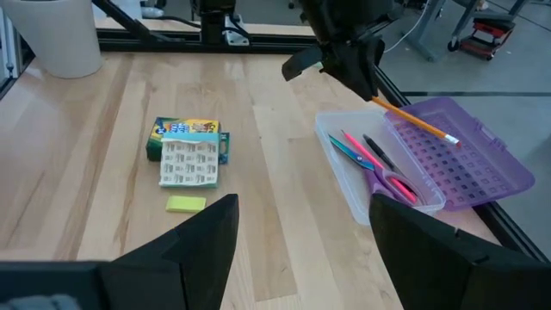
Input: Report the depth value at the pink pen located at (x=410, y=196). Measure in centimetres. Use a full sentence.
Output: From the viewpoint of this photo, the pink pen located at (x=410, y=196) is 41.2 centimetres away.
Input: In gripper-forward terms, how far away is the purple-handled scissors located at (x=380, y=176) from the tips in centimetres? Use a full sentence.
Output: Along the gripper's pointing direction, the purple-handled scissors located at (x=380, y=176) lie ahead of the fingertips by 29.2 centimetres.
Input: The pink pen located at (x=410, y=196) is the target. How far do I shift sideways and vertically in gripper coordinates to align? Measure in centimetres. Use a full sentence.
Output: The sideways and vertical offset from the gripper's axis to the pink pen located at (x=410, y=196) is 18.6 centimetres right and 14.5 centimetres down.
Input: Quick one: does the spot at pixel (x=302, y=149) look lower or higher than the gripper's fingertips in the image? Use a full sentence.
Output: The spot at pixel (x=302, y=149) is higher in the image.
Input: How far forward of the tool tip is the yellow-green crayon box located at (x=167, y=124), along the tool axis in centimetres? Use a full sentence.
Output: In the gripper's forward direction, the gap from the tips to the yellow-green crayon box located at (x=167, y=124) measures 31.8 centimetres.
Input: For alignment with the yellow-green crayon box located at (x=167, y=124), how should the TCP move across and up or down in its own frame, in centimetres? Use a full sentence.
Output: The alignment correction needed for the yellow-green crayon box located at (x=167, y=124) in the tool frame is 17.8 centimetres left and 4.8 centimetres down.
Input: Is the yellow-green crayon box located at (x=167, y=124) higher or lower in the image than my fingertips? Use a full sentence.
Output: In the image, the yellow-green crayon box located at (x=167, y=124) appears higher than the fingertips.
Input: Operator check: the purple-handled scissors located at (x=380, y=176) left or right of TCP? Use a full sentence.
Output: From the hand's current position, the purple-handled scissors located at (x=380, y=176) are to the right.
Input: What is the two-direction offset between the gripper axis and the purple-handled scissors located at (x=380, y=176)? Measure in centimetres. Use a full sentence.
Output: The sideways and vertical offset from the gripper's axis to the purple-handled scissors located at (x=380, y=176) is 14.6 centimetres right and 12.2 centimetres down.
